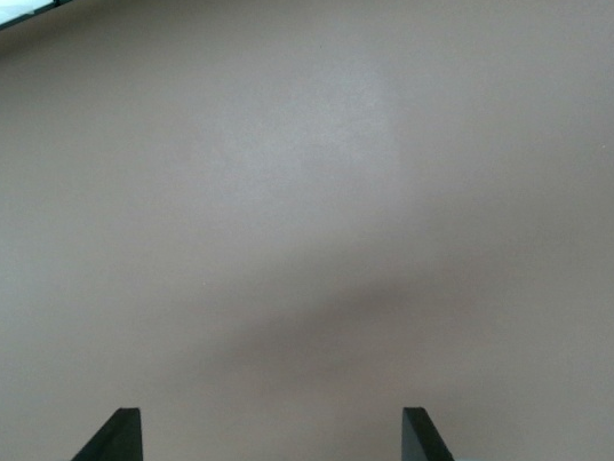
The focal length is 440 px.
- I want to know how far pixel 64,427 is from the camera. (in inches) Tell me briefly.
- Pixel 64,427 has a depth from the camera of 21.2 inches.
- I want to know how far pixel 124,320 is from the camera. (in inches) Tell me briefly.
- Pixel 124,320 has a depth from the camera of 20.8 inches.
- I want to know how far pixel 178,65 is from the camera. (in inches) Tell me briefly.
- Pixel 178,65 has a depth from the camera of 20.0 inches.
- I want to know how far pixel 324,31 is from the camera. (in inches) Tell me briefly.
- Pixel 324,31 has a depth from the camera of 19.7 inches.
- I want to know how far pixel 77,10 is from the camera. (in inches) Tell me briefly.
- Pixel 77,10 has a depth from the camera of 19.9 inches.
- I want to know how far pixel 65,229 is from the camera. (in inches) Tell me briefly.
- Pixel 65,229 has a depth from the camera of 20.6 inches.
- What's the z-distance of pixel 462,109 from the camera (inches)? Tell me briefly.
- In this image, the depth of pixel 462,109 is roughly 19.8 inches.
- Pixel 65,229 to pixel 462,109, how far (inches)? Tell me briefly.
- Pixel 462,109 lies at a distance from pixel 65,229 of about 19.0 inches.
